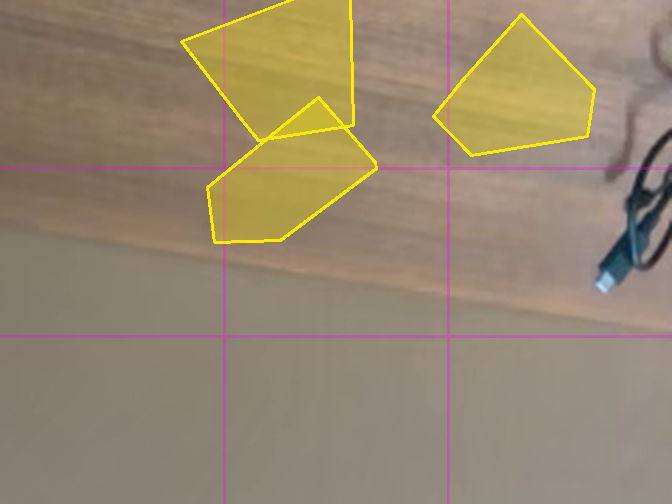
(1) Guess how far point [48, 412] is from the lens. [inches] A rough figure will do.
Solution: 22 inches
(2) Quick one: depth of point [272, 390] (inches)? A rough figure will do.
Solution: 25 inches
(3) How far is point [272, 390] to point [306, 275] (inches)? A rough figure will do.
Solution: 4 inches
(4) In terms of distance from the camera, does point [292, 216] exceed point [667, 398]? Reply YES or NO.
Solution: NO
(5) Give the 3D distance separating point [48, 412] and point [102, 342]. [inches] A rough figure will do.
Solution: 2 inches
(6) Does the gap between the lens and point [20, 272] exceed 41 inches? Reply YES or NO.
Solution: NO
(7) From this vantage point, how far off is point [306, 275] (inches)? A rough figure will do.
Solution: 26 inches
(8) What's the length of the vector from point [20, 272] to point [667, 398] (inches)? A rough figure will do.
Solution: 19 inches
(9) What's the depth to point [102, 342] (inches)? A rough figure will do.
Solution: 23 inches
